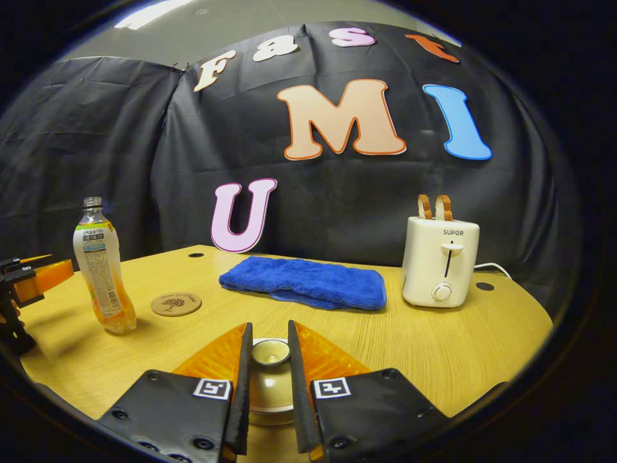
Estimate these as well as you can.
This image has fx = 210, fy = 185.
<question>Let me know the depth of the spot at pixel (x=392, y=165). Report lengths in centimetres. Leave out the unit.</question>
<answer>55.9</answer>
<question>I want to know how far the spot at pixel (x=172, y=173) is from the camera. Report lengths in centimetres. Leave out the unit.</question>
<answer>81.8</answer>
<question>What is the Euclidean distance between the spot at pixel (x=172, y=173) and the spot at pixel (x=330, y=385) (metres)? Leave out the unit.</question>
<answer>1.090</answer>
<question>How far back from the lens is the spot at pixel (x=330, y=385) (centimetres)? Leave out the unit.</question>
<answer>6.2</answer>
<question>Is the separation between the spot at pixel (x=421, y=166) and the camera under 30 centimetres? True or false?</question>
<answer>False.</answer>
